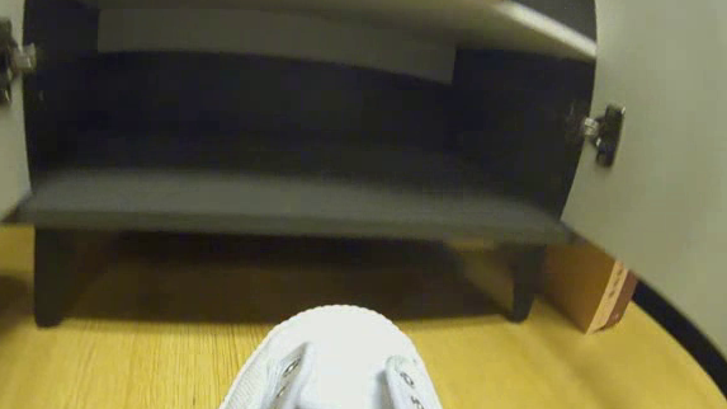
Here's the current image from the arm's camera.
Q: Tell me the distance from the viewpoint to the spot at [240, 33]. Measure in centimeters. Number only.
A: 42.9
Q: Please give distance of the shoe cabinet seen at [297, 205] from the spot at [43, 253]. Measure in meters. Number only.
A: 0.197
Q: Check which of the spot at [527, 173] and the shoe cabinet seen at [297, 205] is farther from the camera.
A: spot at [527, 173]
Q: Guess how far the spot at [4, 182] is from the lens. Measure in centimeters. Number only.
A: 16.8
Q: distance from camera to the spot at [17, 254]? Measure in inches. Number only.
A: 11.8
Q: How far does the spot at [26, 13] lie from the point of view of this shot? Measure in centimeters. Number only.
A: 17.4
